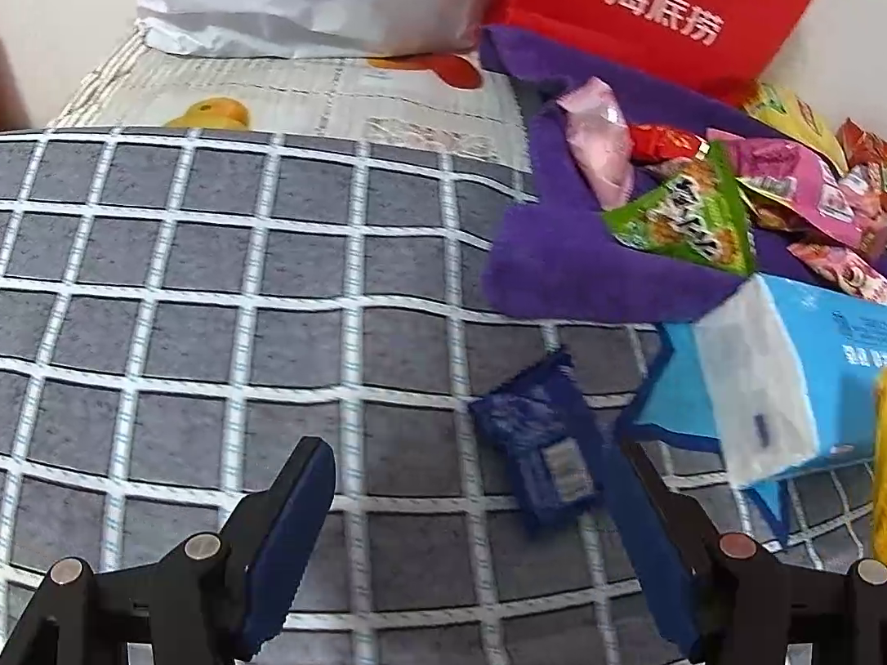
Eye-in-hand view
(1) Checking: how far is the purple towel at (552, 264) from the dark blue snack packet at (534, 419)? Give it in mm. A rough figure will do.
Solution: 64 mm
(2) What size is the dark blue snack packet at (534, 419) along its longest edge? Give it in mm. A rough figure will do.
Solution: 56 mm
